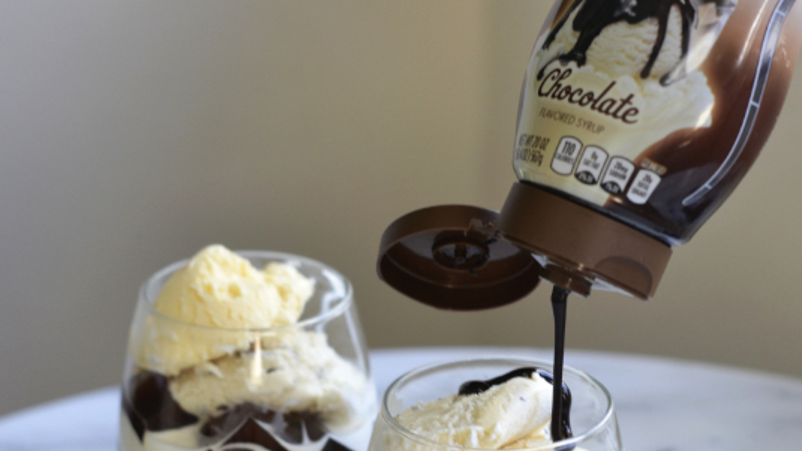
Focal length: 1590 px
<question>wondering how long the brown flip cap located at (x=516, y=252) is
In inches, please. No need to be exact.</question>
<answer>3</answer>
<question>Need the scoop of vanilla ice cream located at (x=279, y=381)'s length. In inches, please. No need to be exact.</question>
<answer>3</answer>
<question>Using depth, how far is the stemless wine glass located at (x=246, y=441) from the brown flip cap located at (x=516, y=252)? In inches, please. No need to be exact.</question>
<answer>4</answer>
